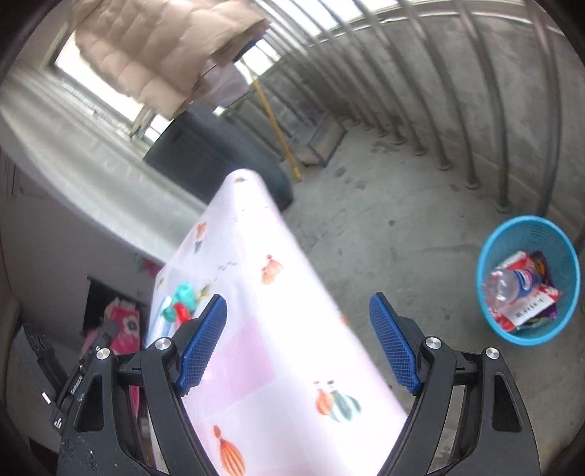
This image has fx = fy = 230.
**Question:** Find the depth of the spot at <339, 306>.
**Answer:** Approx. 73.4 cm.

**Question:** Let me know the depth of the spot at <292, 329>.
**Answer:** Approx. 22.7 cm.

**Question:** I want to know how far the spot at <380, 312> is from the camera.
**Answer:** Approx. 9.9 cm.

